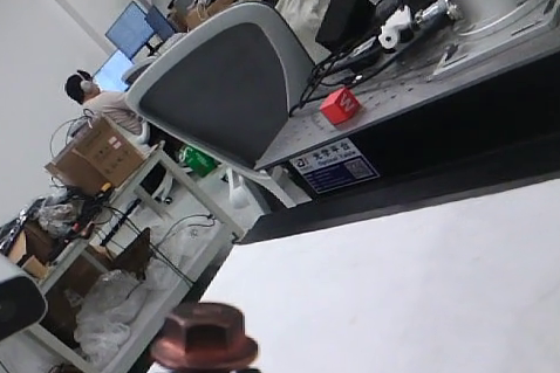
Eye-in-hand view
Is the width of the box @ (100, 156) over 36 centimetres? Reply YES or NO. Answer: NO.
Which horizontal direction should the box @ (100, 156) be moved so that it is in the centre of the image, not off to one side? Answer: Right.
